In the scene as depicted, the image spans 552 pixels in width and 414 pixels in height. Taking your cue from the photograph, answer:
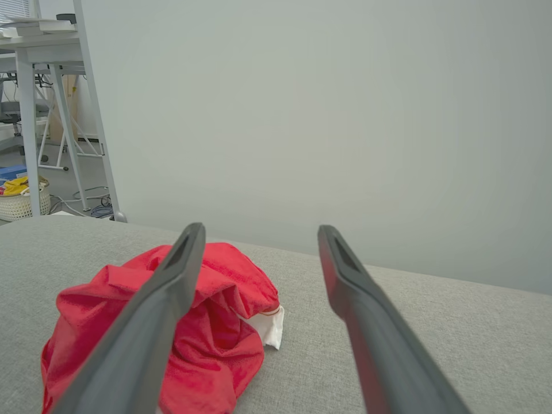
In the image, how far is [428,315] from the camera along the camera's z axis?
13.42 inches

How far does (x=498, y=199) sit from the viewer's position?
0.54 m

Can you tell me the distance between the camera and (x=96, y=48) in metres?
0.64

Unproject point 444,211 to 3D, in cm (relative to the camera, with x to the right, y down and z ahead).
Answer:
(32.6, 1.0, 57.3)

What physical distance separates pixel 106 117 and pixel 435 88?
760mm

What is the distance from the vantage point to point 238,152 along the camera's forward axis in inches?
25.32

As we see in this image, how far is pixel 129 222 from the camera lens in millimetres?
834

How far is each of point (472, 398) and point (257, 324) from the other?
194 mm

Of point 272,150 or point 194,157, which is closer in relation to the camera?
point 272,150

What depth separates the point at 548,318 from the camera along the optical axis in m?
0.36

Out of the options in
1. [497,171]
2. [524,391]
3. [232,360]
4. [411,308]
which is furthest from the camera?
[497,171]

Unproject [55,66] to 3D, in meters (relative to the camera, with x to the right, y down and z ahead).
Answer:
(-0.999, -0.640, 1.165)

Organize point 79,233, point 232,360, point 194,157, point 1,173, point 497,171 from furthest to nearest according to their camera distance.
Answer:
1. point 1,173
2. point 194,157
3. point 497,171
4. point 79,233
5. point 232,360

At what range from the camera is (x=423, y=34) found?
0.47 meters

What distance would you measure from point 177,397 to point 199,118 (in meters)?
0.57

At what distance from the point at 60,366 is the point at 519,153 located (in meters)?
0.69

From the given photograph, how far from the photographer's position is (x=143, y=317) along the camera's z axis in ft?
0.22

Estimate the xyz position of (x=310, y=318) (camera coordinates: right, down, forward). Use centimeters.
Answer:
(3.7, 12.3, 31.6)

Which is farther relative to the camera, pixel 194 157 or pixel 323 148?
pixel 194 157

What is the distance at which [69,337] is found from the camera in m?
0.19

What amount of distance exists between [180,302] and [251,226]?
62.7cm

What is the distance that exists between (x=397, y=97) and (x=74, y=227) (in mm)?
639
